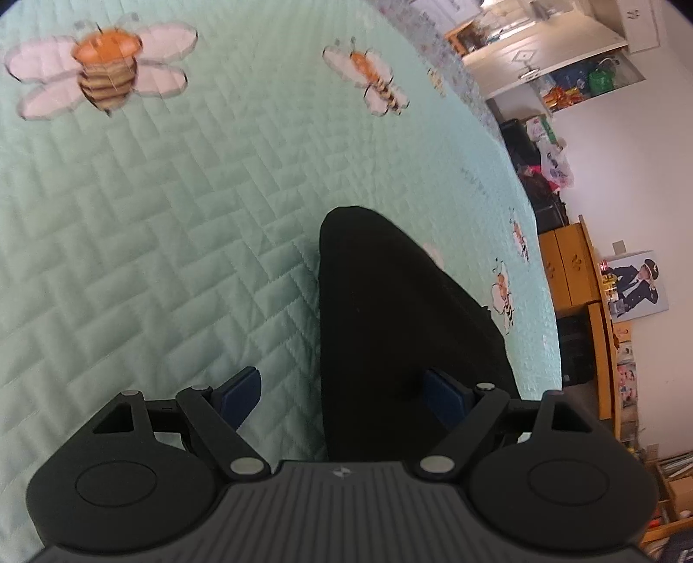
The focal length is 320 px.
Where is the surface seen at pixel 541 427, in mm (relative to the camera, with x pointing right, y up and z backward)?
(53, -35, -68)

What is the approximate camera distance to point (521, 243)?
70.9 cm

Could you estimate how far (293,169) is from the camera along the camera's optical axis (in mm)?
210

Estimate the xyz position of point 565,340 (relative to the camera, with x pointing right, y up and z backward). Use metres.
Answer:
(1.135, -0.233, -1.329)

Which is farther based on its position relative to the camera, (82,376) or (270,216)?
(270,216)

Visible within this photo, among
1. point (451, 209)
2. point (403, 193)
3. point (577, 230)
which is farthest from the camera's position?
point (577, 230)

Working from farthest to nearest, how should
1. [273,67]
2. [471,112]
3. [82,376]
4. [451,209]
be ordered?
[471,112]
[451,209]
[273,67]
[82,376]

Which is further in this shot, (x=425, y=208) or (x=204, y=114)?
(x=425, y=208)

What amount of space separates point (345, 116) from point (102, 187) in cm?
23.2

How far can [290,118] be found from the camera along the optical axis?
8.73 inches

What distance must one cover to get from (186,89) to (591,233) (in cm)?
217.9

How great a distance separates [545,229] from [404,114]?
1.356 m

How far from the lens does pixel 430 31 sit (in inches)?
36.61

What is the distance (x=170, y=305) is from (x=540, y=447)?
14.9cm

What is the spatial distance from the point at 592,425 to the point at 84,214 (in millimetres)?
205

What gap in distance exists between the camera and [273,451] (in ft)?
0.486

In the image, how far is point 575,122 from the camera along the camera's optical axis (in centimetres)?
168.5

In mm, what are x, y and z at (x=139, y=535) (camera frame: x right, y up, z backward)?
(-35, -41, -35)

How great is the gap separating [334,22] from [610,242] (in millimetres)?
1997

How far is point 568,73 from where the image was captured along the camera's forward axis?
1630 mm

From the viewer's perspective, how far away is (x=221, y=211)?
164mm

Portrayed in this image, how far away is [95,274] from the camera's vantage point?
11.0 cm
